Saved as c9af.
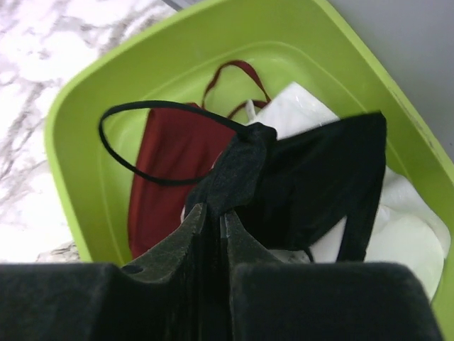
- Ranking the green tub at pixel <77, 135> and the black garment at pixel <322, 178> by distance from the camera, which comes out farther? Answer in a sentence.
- The green tub is more distant.
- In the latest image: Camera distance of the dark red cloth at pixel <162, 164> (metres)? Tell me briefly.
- Around 0.262 metres.
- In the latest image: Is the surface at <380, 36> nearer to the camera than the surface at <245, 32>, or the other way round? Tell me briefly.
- The surface at <380, 36>.
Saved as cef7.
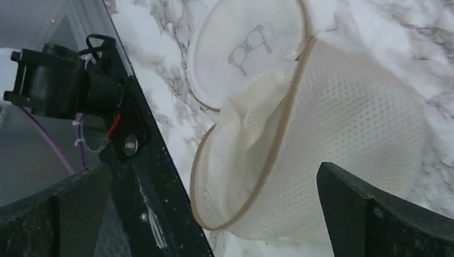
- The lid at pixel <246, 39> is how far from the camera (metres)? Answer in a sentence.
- I'd say 0.393 metres.
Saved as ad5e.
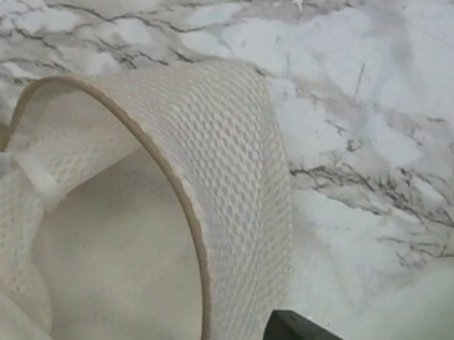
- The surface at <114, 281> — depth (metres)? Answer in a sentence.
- The surface at <114, 281> sits about 0.328 metres away.
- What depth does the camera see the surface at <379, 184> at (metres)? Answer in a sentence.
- It's about 0.357 metres away.
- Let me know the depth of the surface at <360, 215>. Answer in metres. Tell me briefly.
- Looks like 0.353 metres.
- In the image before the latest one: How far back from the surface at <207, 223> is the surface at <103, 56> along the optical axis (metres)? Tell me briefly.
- Roughly 0.285 metres.
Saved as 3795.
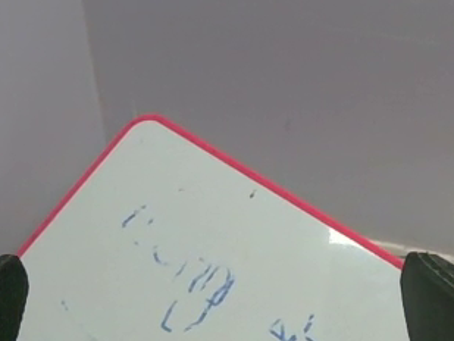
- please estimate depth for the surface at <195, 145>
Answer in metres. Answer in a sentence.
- The depth is 0.524 metres.
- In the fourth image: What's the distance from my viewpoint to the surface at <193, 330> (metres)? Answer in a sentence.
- The surface at <193, 330> sits about 0.448 metres away.
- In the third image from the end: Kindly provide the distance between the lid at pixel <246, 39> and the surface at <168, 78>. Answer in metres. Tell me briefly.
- ~0.127 metres
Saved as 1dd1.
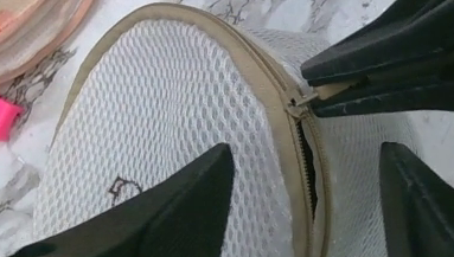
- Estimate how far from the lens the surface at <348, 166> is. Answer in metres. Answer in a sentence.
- The depth is 0.169 metres.
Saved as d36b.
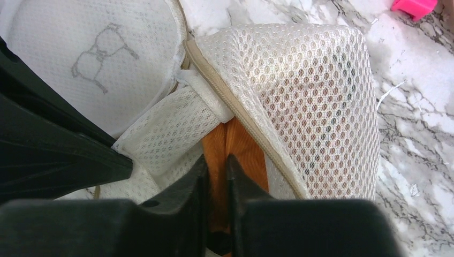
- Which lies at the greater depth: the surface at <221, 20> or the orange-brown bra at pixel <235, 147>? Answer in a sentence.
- The more distant is the surface at <221, 20>.
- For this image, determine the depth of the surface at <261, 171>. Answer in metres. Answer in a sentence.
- It's about 0.142 metres away.
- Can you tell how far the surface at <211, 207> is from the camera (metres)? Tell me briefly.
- 0.124 metres.
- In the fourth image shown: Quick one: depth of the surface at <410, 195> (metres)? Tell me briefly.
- Maybe 0.638 metres.
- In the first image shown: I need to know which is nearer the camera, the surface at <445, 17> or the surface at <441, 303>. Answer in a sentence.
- That would be the surface at <445, 17>.
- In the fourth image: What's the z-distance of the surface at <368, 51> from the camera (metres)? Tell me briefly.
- Maybe 0.559 metres.
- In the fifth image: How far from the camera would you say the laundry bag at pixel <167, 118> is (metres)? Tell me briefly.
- Roughly 0.183 metres from the viewpoint.
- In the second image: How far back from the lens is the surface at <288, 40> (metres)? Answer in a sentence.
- That's 0.361 metres.
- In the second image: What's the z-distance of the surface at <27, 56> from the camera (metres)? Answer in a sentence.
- It's roughly 0.394 metres from the lens.
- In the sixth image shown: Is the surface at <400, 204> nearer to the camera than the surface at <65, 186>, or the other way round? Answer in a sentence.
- I'd say the surface at <65, 186>.
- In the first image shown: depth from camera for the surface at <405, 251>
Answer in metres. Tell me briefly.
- Close to 0.251 metres.
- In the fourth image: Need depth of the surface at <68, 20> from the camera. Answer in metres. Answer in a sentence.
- The camera is 0.620 metres from the surface at <68, 20>.
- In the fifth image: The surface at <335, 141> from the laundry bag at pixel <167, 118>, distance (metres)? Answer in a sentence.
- I get 0.058 metres.
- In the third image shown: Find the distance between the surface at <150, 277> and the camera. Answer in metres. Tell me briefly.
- 0.331 metres.
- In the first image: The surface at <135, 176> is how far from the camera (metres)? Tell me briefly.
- Roughly 0.267 metres.
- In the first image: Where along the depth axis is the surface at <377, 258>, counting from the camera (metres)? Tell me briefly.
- Depth: 0.251 metres.
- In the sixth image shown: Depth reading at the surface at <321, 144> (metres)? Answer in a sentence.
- The camera is 0.125 metres from the surface at <321, 144>.
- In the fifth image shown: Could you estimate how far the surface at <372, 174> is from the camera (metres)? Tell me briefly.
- Approximately 0.184 metres.
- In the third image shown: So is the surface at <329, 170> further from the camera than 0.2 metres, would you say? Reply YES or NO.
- YES
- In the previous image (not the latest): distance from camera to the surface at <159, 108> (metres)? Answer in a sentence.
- It's roughly 0.186 metres from the lens.
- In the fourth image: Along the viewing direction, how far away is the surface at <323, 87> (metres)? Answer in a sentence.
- I'd say 0.596 metres.
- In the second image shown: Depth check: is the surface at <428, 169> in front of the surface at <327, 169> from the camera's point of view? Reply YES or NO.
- NO
